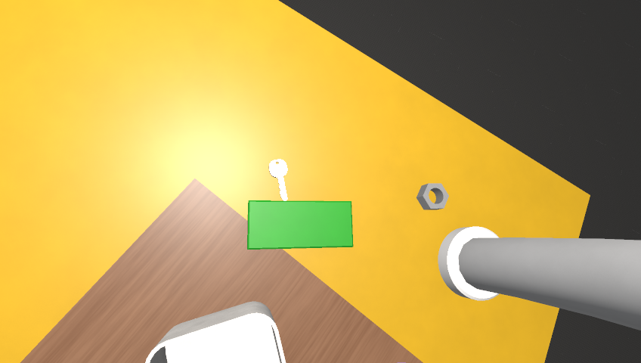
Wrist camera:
By my estimate, the block located at (298,224) is 35.2 centimeters from the camera.
In this image, the depth of the key located at (280,175) is roughly 39.6 centimeters.
The actual distance between the spot at (522,24) and the nut located at (438,193) is close to 164.4 centimeters.
The estimated depth of the spot at (66,170) from the camera is 35.1 centimeters.
